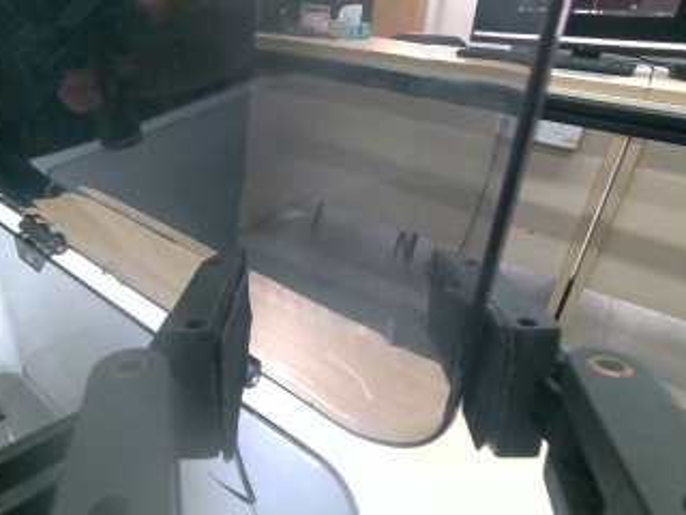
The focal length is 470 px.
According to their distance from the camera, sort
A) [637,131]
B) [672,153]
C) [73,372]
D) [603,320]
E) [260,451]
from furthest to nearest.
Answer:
[603,320], [672,153], [637,131], [73,372], [260,451]

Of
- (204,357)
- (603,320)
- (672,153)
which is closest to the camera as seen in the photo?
(204,357)

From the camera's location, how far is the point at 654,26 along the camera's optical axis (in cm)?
125.2

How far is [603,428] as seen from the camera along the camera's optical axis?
2.24 inches

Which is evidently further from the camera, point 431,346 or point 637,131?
point 637,131

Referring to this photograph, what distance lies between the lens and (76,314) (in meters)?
0.166

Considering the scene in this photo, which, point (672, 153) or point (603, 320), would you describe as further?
point (603, 320)

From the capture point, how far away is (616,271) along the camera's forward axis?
3.965 feet

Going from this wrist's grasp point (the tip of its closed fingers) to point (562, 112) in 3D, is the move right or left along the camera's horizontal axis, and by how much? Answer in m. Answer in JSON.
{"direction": "right", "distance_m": 0.362}

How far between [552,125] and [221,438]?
1191 mm

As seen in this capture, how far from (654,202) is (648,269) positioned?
164 millimetres

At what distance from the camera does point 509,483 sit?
225 mm

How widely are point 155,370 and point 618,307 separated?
160.7 cm

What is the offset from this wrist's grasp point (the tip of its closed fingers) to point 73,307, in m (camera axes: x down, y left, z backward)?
(0.013, 0.099, -0.053)

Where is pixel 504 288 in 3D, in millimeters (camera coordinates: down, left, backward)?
(6, -29, -86)

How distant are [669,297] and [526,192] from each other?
1.338 ft

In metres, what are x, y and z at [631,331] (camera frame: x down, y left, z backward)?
(0.229, -0.887, -1.518)

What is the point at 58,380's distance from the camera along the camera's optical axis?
0.205 meters

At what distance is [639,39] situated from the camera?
1279 millimetres

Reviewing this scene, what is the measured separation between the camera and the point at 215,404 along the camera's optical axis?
7.0cm

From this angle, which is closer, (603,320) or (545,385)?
(545,385)

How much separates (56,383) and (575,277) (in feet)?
4.196

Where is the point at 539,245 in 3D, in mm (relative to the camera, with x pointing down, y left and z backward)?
(-31, -509, -1266)

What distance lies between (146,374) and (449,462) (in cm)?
20.0

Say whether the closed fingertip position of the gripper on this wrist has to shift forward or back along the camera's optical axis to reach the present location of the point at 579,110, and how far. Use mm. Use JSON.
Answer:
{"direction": "forward", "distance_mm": 675}

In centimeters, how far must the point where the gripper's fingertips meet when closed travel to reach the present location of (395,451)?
14.3

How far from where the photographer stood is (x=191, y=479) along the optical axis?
0.150 metres
